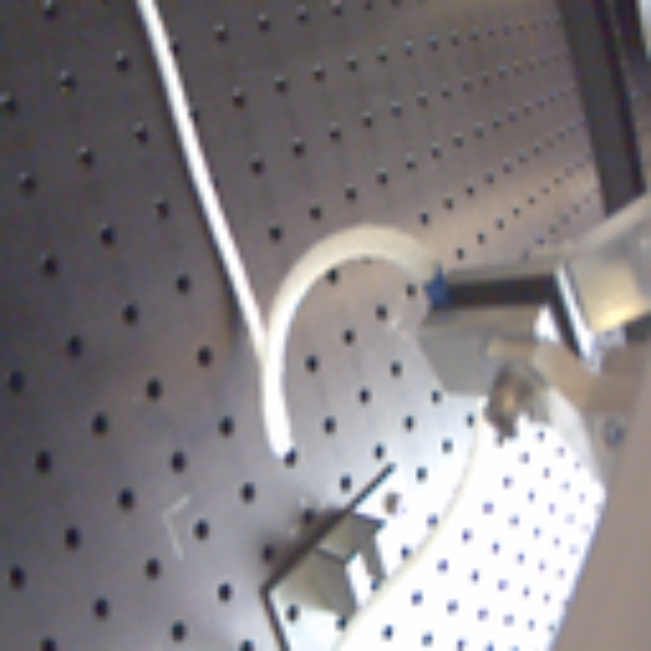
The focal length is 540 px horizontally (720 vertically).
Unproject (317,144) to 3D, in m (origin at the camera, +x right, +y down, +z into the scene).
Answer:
(-0.006, -0.068, 0.255)

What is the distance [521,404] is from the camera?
10.6 centimetres

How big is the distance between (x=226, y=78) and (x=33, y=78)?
85 mm

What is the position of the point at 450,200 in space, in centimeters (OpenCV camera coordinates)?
(7.3, -5.9, 31.8)

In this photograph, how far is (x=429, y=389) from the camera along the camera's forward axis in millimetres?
301

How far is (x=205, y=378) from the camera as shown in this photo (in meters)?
0.218

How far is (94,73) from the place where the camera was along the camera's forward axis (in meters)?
0.188

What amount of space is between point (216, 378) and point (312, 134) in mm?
101

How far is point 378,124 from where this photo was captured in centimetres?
28.1

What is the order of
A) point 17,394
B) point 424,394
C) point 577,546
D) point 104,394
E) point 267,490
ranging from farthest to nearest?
point 577,546
point 424,394
point 267,490
point 104,394
point 17,394

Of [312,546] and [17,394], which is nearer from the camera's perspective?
[17,394]

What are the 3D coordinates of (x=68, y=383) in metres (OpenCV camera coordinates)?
(-0.097, 0.015, 0.182)

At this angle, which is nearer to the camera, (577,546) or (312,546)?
(312,546)

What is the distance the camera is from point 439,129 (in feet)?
1.026

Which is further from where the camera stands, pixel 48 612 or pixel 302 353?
pixel 302 353

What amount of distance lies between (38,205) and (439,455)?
0.233 m

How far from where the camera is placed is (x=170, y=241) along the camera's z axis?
209mm

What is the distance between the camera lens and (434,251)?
307 millimetres

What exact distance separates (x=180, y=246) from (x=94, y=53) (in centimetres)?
7.0

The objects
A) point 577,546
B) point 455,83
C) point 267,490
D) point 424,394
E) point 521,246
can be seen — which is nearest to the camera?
point 267,490

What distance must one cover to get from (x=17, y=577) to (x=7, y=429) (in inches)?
2.11

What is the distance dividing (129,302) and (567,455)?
0.352 m

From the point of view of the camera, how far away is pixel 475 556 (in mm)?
326
